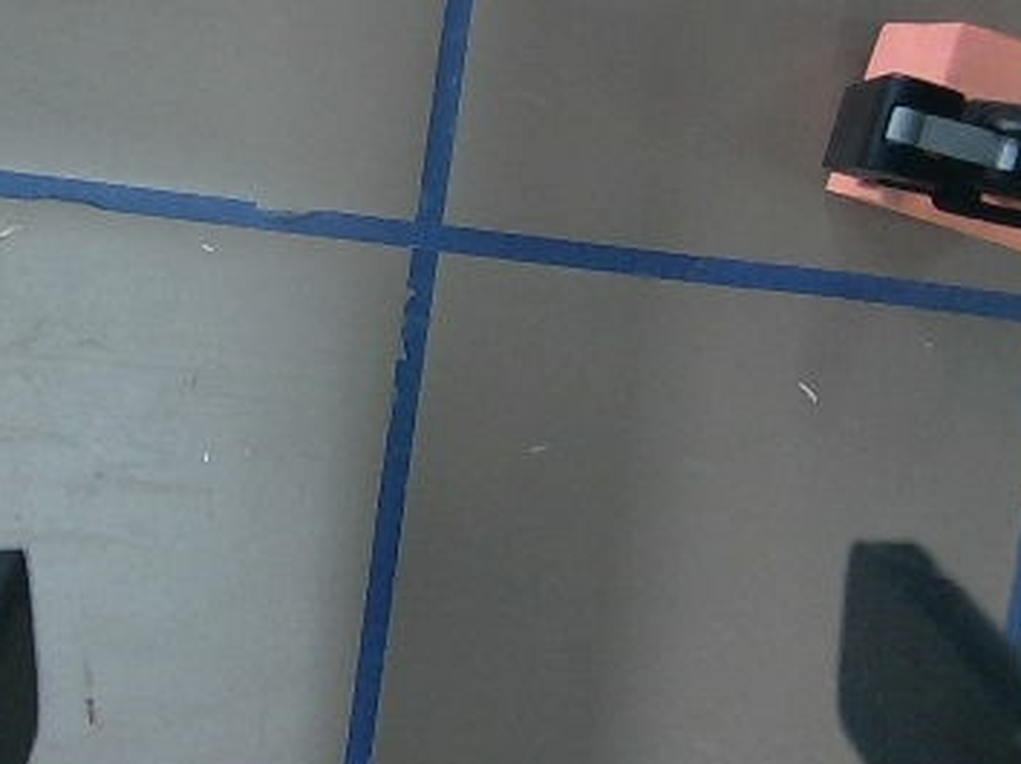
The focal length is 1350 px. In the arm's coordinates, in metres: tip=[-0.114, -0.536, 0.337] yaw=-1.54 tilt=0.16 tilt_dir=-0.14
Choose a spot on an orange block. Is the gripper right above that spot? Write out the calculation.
Orange block: pixel (984, 64)
Where the gripper would land: (368, 305)
Gap right in the picture ≈ 0.196 m
Gap up in the picture ≈ 0.081 m
Picture right, in the arm's axes = (cos(yaw), sin(yaw)) = (cos(-1.54), sin(-1.54)) = (0.031, -1.000)
Picture up, in the arm's axes = (-sin(yaw), cos(yaw)) = (1.000, 0.031)
Move = gap right × picture right + gap up × picture up = 0.196 × (0.031, -1.000) + 0.081 × (1.000, 0.031) = (0.087, -0.193) m
New position = tip + move = (-0.114, -0.536) + (0.087, -0.193) = (-0.027, -0.729) m
Length of the move = √(0.087² + (-0.193)²) = 0.212 m
Lined up (within 0.02 m)? 0.212 ≥ 0.02, so no
